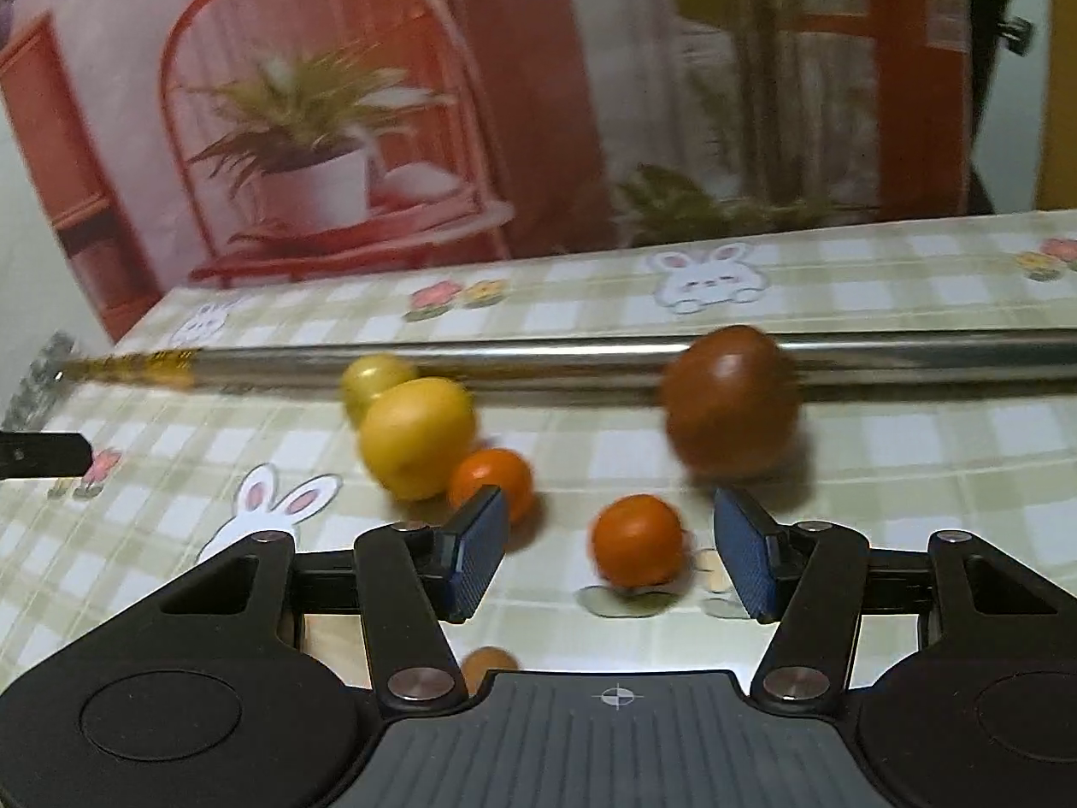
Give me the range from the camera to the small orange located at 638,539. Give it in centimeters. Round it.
23

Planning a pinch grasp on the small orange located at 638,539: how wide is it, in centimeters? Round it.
4

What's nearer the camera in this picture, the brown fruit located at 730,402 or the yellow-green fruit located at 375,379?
brown fruit

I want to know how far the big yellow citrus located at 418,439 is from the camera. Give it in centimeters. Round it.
27

